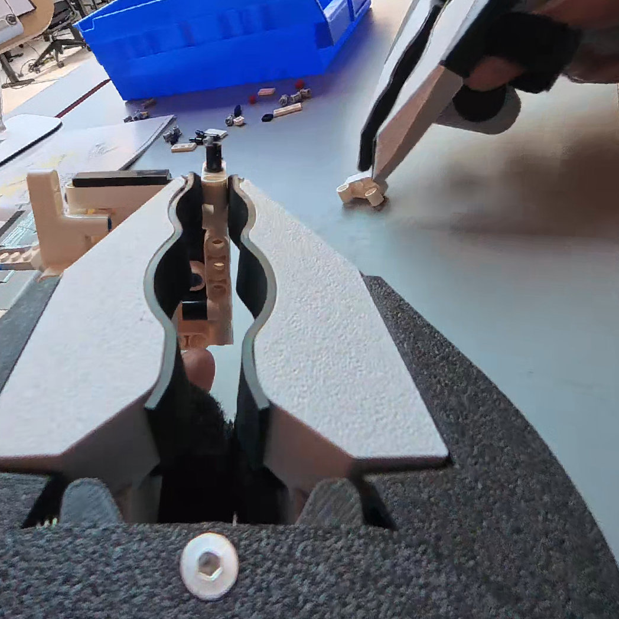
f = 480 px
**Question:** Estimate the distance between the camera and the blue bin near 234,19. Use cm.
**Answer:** approximately 40.5 centimeters

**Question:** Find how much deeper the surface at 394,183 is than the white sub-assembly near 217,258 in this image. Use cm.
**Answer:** approximately 15.5 centimeters

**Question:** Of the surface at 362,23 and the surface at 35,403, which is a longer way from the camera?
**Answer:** the surface at 362,23

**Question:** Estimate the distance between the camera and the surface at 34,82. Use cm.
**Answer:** approximately 402.5 centimeters

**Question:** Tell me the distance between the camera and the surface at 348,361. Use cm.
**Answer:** approximately 8.3 centimeters

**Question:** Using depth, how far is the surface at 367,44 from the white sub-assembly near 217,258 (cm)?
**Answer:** approximately 42.1 centimeters

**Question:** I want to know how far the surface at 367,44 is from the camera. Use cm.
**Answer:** approximately 46.0 centimeters

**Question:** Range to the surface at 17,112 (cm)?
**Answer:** approximately 63.7 centimeters

